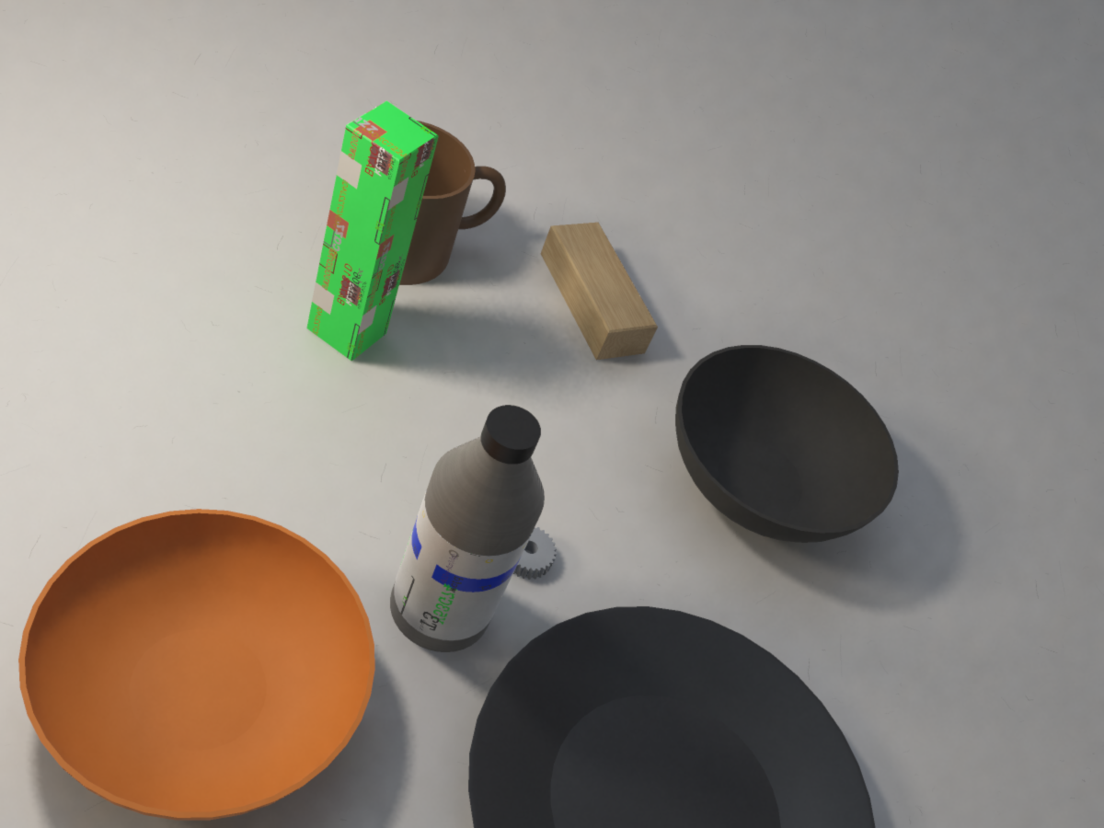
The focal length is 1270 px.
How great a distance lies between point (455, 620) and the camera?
0.76 m

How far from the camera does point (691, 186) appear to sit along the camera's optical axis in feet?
3.81

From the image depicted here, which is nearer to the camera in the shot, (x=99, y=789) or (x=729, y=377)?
(x=99, y=789)

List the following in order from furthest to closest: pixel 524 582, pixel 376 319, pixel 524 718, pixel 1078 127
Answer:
pixel 1078 127
pixel 376 319
pixel 524 582
pixel 524 718

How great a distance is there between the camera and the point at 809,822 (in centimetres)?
77.3

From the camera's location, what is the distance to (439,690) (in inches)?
30.33

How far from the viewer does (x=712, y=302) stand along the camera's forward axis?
1068mm

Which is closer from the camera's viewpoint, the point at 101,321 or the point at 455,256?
the point at 101,321

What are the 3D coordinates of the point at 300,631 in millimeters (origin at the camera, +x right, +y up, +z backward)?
(-150, -130, -755)

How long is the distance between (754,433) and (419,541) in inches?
13.51

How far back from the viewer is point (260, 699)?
0.73 metres

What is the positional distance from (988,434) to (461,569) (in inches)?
21.34

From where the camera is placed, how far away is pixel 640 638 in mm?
815

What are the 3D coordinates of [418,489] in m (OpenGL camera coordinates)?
(-0.091, -0.051, -0.861)

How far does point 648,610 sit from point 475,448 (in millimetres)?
203

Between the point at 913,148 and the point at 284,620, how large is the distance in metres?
0.86

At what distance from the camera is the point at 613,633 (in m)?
0.81
